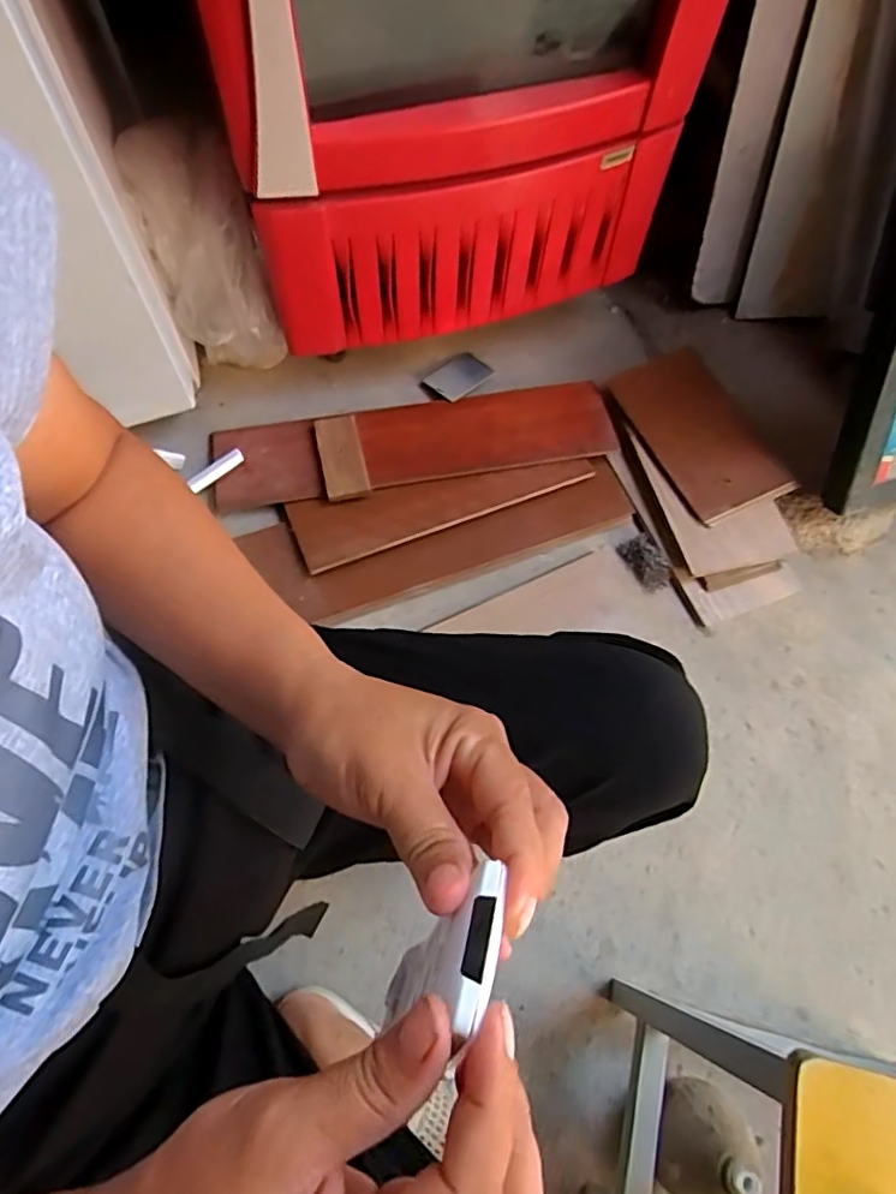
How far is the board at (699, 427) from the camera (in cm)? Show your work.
Endpoints: (646, 362), (748, 505)
Physical span ≈ 27.5 cm
Span in pixels = √((748 − 646)² + (505 − 362)²) = 176 px
Focal length ≈ 670 px
Distance from the camera = focal length × physical span ÷ span in pixels = 670 × 27.5 ÷ 176 = 104.7 cm
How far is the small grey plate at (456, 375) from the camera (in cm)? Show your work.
Endpoints: (431, 397), (482, 360)
Physical span ≈ 10.3 cm
Span in pixels = √((482 − 431)² + (397 − 360)²) = 63 px
Distance from the camera = focal length × physical span ÷ span in pixels = 670 × 10.3 ÷ 63 = 109.5 cm
